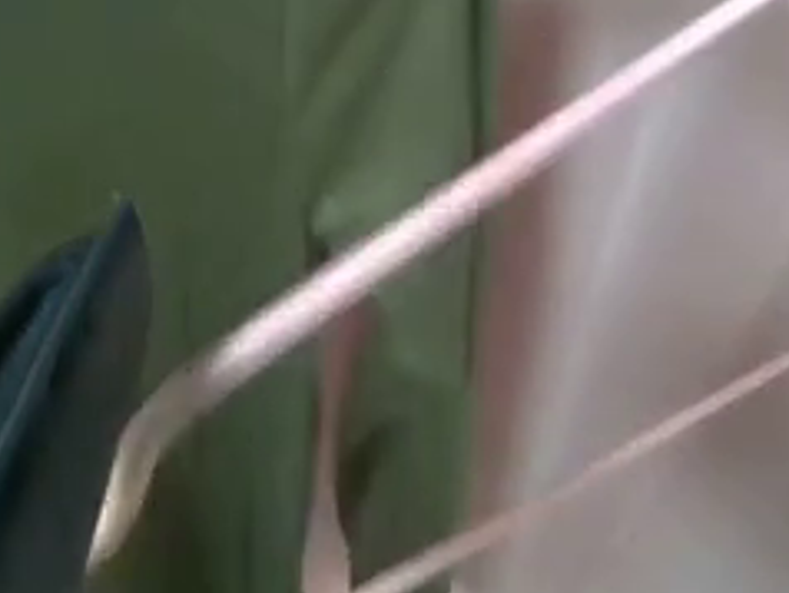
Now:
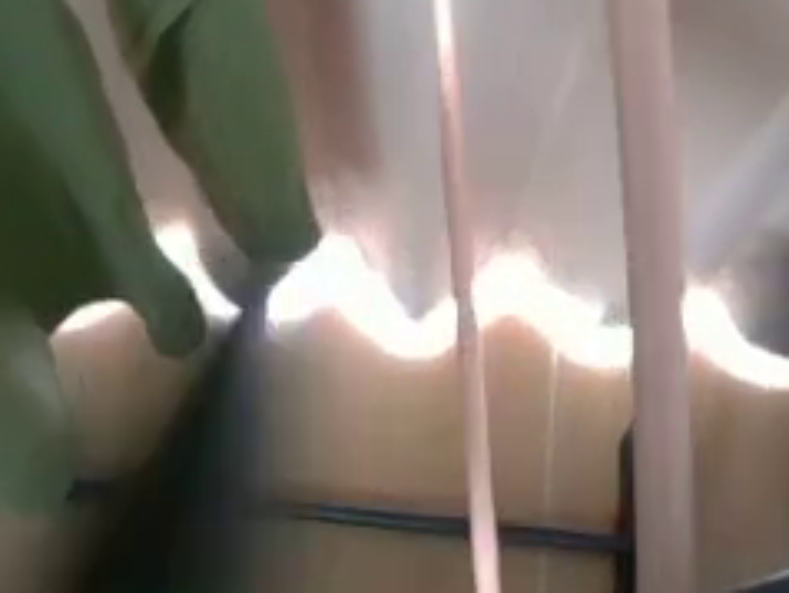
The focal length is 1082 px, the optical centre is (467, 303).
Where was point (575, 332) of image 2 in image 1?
out of view
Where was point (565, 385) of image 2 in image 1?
out of view
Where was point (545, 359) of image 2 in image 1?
out of view
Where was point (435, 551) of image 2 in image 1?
out of view
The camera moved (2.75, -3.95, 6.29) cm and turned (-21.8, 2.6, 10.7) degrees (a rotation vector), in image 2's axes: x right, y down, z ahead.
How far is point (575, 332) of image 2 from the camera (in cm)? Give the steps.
Match in image 1: out of view, so can't triangulate
Estimated depth ≈ 106.2 cm
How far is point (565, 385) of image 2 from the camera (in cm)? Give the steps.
Match in image 1: out of view, so can't triangulate
Estimated depth ≈ 105.0 cm
